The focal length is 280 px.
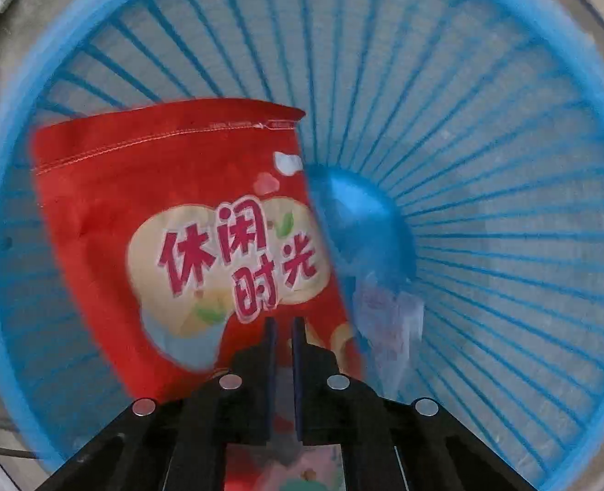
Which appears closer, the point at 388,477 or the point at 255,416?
the point at 388,477

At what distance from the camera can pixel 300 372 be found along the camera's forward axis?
8.4 centimetres

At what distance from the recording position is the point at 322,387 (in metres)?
0.08

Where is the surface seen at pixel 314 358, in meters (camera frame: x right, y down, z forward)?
(0.005, 0.038, 0.090)

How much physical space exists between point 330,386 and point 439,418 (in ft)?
0.11

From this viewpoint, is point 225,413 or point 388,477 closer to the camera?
point 388,477

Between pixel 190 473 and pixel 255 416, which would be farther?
pixel 255 416

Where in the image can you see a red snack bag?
(169, 195)

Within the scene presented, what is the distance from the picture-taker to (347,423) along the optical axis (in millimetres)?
64

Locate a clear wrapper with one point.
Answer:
(390, 320)

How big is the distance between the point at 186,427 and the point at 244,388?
24mm

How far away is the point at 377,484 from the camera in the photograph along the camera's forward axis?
0.04m

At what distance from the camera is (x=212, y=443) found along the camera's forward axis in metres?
0.05

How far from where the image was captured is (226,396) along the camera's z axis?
70 millimetres

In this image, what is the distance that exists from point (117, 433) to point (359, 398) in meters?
0.07

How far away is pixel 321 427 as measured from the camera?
0.206 ft

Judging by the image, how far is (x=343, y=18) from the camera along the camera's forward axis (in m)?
0.07

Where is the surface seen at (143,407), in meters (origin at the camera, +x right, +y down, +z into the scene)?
(-0.043, 0.044, 0.060)
